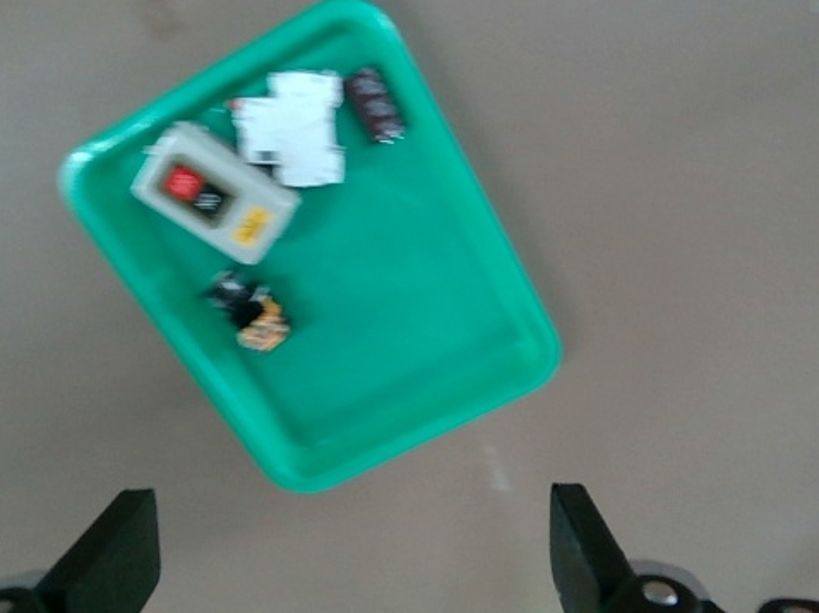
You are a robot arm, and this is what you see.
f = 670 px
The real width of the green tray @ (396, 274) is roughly 10.3 inches.
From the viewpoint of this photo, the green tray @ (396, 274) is 20.5 inches away.
